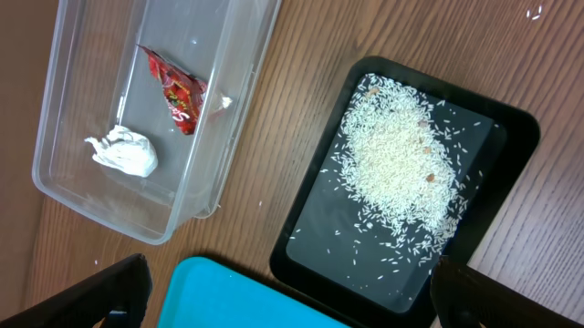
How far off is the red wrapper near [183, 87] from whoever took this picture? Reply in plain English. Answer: The range from the camera to the red wrapper near [183, 87] is 34.3 cm.
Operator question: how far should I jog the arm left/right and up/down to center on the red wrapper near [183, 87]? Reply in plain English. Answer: In the wrist camera view, aligning the jaws with the red wrapper near [183, 87] takes a move of 12.5 cm to the left and 0.9 cm up.
